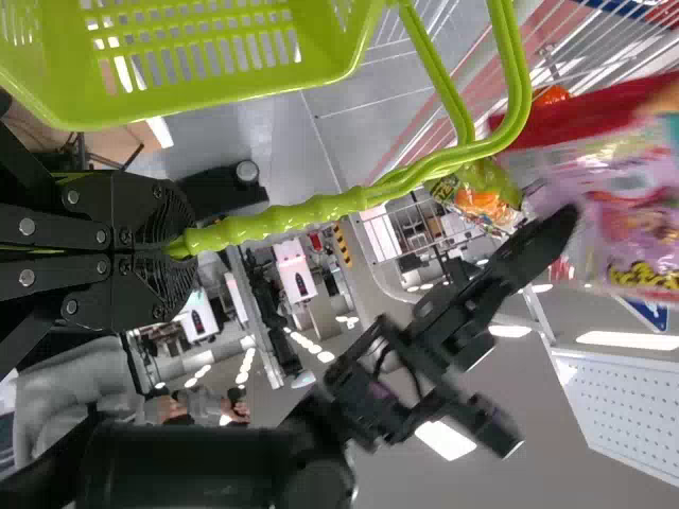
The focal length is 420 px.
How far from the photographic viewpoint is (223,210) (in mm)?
2685

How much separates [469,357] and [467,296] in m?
0.053

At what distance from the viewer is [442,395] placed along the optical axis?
383 mm

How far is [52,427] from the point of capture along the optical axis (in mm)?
1328

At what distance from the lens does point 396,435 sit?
0.394 meters

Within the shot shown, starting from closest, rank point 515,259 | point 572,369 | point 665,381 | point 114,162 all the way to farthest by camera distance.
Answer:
point 515,259 < point 665,381 < point 572,369 < point 114,162

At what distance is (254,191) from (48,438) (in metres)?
1.785

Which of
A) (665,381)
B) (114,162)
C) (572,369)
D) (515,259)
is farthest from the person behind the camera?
(114,162)

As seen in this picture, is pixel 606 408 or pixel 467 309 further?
pixel 606 408

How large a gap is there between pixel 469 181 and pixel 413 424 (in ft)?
1.121

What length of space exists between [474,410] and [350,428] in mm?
117

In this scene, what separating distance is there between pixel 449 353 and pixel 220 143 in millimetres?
2299

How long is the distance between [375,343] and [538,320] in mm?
446

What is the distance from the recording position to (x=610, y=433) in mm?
638

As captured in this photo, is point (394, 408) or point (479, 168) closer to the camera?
point (394, 408)

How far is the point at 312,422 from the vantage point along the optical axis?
0.396 metres

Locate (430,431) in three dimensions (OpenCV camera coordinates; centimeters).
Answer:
(87.3, 172.7, 396.0)

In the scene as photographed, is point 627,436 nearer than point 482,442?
No

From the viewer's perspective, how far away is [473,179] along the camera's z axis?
0.580 meters

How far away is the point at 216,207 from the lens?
8.811ft

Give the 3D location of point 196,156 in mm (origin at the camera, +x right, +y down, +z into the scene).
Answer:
(-837, -556, 2454)

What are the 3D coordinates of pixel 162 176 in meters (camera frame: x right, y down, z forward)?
(-1.080, -0.454, 2.552)

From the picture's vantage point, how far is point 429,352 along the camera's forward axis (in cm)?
36.7
